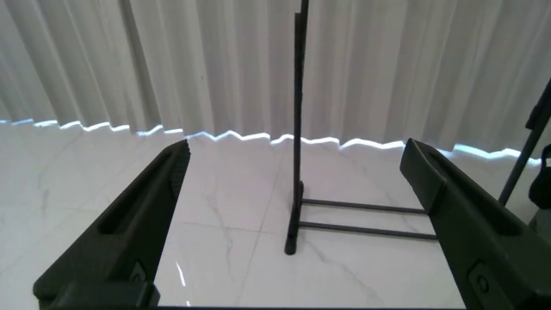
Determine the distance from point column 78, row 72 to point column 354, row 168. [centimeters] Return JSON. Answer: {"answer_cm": 170.6}
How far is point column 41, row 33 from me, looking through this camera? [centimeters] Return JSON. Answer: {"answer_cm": 157.8}
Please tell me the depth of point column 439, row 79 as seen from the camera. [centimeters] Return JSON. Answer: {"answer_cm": 136.1}
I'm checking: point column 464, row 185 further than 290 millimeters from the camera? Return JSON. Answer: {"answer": false}
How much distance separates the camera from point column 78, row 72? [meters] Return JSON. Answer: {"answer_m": 1.665}
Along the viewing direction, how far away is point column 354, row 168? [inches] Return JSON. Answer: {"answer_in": 56.0}
